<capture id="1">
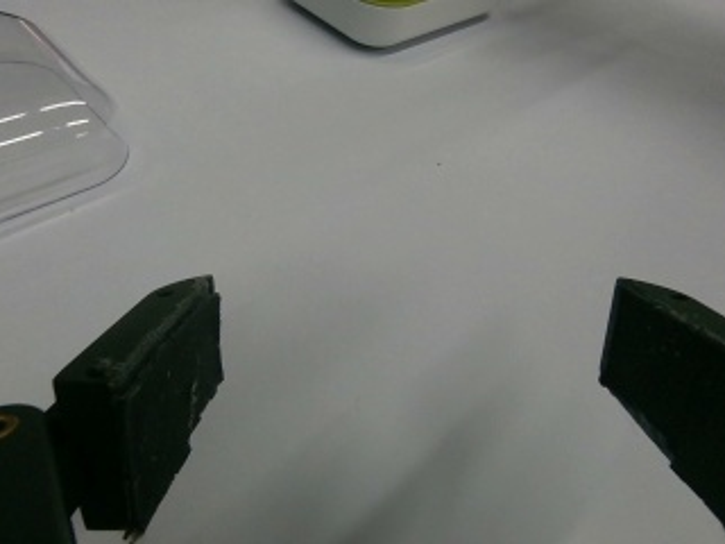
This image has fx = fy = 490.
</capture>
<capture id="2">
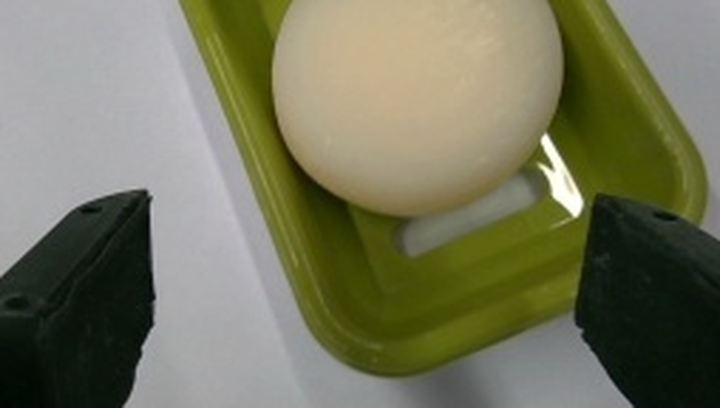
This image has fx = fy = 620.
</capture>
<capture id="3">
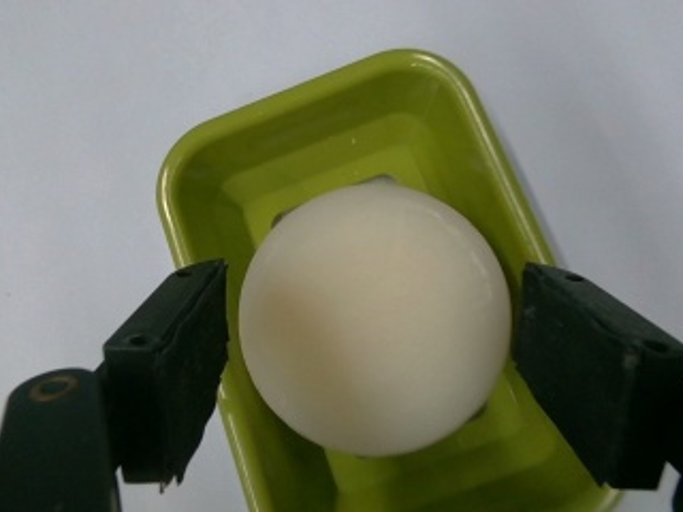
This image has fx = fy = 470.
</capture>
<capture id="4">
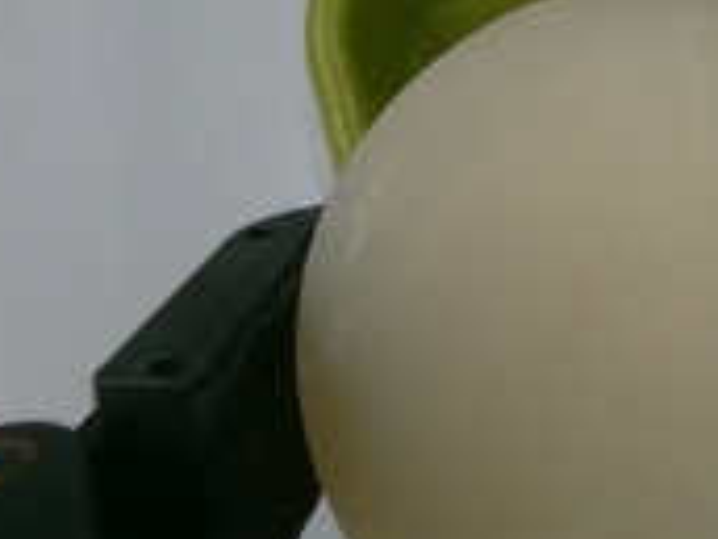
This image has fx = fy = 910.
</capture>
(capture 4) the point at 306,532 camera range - 6.3 inches
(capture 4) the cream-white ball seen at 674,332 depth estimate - 2.7 inches
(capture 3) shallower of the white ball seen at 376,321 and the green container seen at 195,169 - The white ball
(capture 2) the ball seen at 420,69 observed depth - 5.4 inches
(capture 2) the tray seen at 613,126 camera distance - 6.1 inches
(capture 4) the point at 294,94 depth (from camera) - 6.5 inches
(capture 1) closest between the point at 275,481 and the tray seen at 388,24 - The point at 275,481
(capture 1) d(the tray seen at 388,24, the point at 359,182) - 4.3 inches
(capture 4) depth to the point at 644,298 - 2.7 inches
